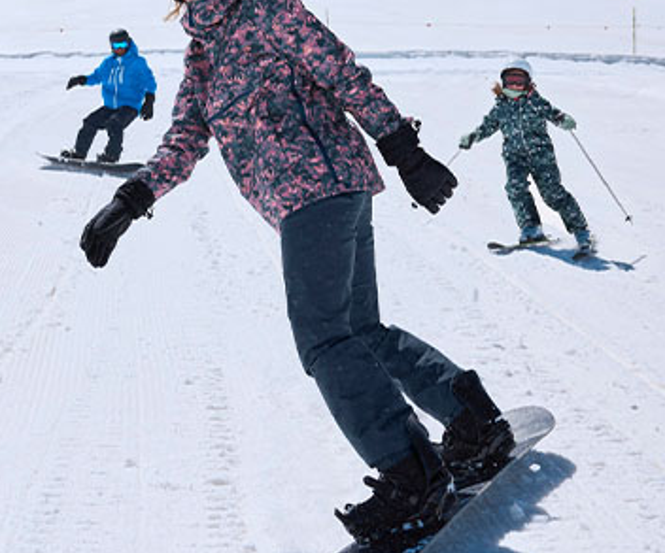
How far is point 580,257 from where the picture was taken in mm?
5515

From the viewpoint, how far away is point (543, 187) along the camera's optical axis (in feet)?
19.9

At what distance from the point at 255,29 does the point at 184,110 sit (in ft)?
1.36

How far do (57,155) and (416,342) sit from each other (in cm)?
770

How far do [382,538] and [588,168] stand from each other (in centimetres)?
696

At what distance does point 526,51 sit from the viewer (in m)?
24.1

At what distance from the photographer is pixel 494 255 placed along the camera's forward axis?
564cm

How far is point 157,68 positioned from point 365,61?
5.63 metres

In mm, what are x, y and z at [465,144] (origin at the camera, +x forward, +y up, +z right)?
(6146, 959, 962)

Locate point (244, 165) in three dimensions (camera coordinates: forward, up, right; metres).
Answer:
(2.34, 0.31, -0.25)

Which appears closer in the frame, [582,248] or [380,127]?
[380,127]

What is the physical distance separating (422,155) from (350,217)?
27cm

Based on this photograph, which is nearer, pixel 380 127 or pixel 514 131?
pixel 380 127

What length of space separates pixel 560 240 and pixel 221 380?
11.0 ft

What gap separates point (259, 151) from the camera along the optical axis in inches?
89.5

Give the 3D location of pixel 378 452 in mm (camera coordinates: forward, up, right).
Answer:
(2211, -459, 120)

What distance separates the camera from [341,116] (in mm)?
2335

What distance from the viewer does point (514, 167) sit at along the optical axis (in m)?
6.30

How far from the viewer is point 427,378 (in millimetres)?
2492

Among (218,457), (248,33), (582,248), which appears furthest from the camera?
(582,248)

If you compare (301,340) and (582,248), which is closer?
(301,340)

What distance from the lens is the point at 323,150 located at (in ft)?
7.32

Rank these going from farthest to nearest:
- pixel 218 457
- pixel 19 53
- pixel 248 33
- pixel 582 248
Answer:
pixel 19 53 → pixel 582 248 → pixel 218 457 → pixel 248 33
